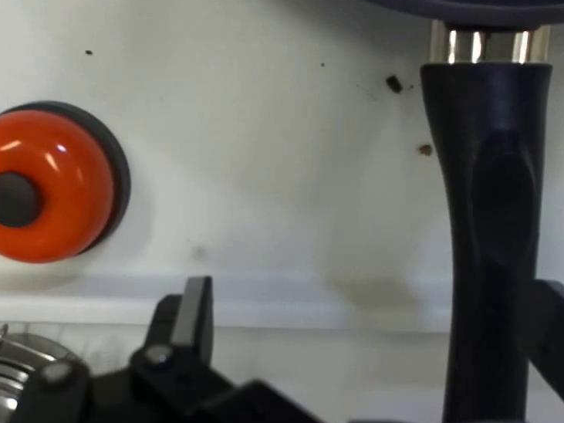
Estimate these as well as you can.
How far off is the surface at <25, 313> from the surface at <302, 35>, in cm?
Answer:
17.2 cm
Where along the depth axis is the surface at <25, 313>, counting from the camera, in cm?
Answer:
24.9 cm
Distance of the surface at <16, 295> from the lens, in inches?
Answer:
10.0 in
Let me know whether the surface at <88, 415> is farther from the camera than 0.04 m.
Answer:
yes
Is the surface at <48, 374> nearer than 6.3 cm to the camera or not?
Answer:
no
